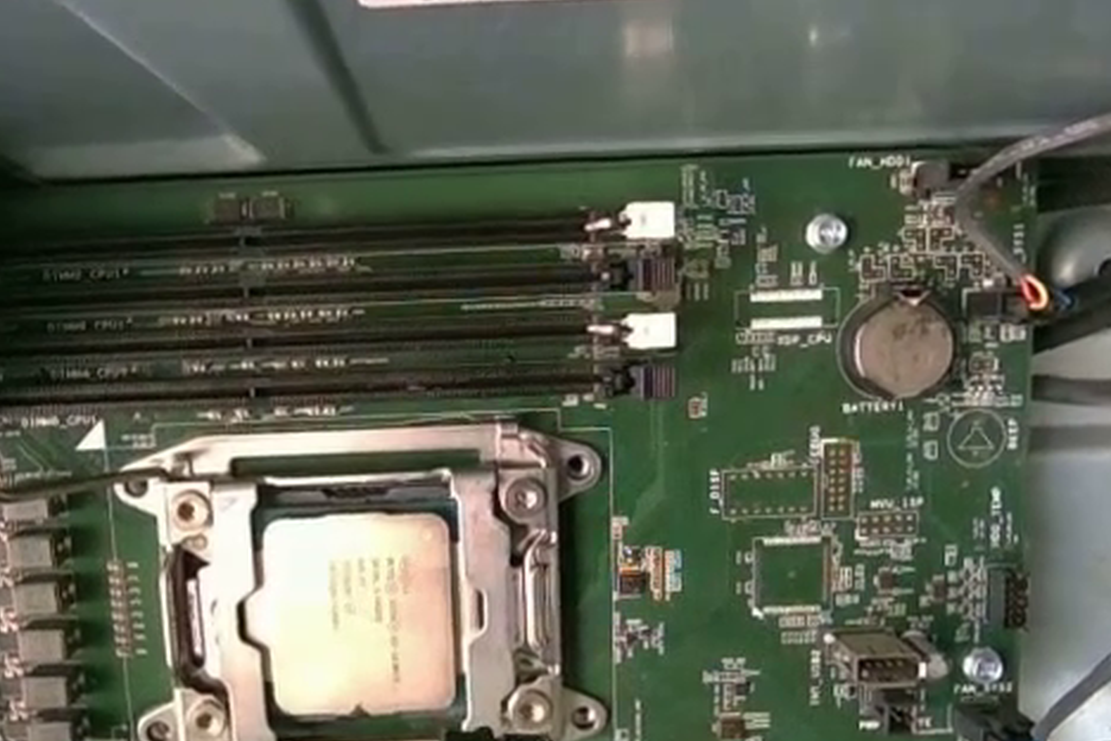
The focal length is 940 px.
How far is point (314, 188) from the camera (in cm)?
19.1
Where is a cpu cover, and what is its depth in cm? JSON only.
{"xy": [212, 630], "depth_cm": 19.6}
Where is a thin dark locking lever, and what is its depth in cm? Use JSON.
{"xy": [39, 488], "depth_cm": 19.5}
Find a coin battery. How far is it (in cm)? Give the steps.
Position in the image: (900, 338)
Opposite edges: (836, 344), (957, 344)
Size in the image = 957 − 836 = 121 px
Physical size ≈ 2.4 cm
Distance = focal length × physical size / size in the image = 940 × 2.4 / 121 = 18.6 cm
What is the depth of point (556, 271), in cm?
19.0
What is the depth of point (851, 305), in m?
0.195
